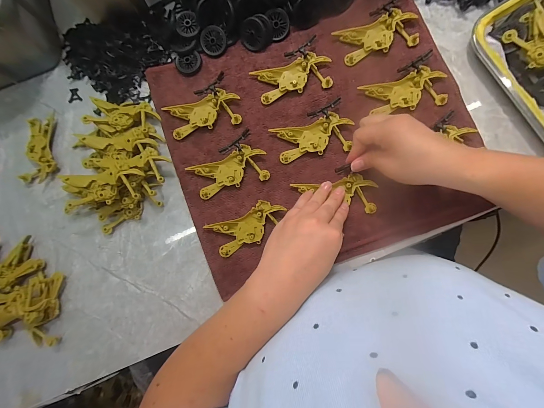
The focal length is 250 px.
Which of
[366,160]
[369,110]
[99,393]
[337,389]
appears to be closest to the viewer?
[337,389]

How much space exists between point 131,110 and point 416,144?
0.358 meters

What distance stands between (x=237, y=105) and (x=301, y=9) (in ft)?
0.500

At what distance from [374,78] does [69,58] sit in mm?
449

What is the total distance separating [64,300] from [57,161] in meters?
0.199

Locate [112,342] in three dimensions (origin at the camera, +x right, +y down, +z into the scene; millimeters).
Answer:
(-220, 191, 344)

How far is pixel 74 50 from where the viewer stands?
374 millimetres

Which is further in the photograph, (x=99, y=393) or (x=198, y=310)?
(x=99, y=393)

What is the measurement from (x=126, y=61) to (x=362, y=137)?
1.129 feet

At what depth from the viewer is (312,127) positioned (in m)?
0.332

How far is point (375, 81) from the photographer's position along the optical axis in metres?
0.334

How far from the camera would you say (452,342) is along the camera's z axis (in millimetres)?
182

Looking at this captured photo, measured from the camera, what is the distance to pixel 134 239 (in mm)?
351

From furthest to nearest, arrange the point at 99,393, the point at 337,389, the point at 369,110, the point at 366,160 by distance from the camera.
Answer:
the point at 99,393
the point at 369,110
the point at 366,160
the point at 337,389

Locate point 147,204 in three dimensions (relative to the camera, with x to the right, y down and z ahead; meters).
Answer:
(-0.177, 0.001, 0.353)

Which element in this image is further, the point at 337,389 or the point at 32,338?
the point at 32,338

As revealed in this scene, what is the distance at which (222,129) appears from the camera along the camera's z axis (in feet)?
1.131

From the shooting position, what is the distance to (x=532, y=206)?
8.97 inches

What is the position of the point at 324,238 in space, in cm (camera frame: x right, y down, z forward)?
(5.1, 3.4, 24.2)

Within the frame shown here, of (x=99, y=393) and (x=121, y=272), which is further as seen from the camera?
(x=99, y=393)

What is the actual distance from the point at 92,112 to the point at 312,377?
436 mm

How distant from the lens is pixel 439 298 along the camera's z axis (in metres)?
0.213

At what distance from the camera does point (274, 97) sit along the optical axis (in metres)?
0.341
